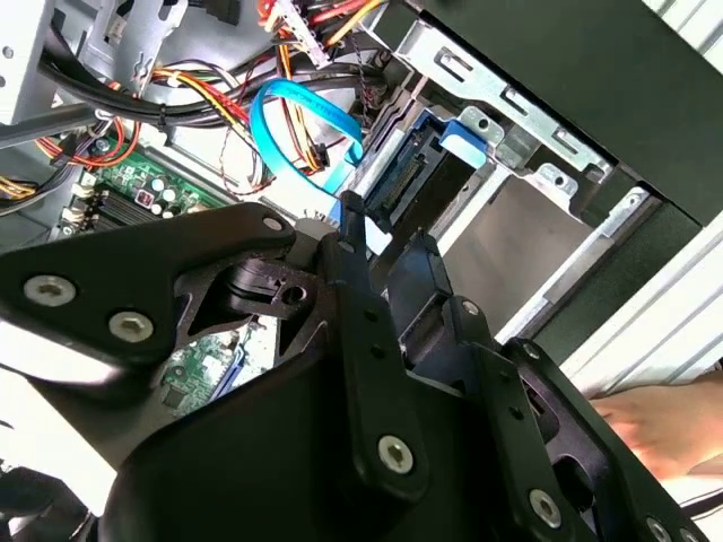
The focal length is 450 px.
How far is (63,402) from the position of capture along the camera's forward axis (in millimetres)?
63

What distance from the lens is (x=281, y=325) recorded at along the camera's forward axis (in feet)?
0.38

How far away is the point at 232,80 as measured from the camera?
0.871ft

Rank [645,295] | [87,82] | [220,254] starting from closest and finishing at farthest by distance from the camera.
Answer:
[220,254] < [87,82] < [645,295]

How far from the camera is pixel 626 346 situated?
15.15 inches

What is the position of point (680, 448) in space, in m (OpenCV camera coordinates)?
(0.267, 0.150, 0.369)

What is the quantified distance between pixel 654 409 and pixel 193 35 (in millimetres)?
460

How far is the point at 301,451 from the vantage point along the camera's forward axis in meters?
0.07

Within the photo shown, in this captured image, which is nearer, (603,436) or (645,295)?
(603,436)

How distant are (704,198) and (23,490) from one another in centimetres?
42.0

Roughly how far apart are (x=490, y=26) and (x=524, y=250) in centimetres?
13.0

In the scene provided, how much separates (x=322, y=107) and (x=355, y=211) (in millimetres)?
79

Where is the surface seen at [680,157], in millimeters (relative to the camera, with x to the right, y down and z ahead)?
(104, -36, 143)

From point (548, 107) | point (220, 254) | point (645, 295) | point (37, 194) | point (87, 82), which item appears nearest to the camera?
point (220, 254)

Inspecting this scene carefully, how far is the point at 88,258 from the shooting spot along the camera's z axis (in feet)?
0.24

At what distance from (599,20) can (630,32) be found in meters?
0.01

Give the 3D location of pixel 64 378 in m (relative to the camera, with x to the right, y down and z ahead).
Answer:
(-0.042, 0.016, 0.063)

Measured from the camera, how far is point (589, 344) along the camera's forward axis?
0.39 metres

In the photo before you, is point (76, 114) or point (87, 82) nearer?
point (87, 82)

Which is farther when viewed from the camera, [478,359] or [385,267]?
[385,267]

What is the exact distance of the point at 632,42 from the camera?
129 millimetres

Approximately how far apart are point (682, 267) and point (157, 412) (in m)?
0.41

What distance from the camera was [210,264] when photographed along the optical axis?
9.0 centimetres
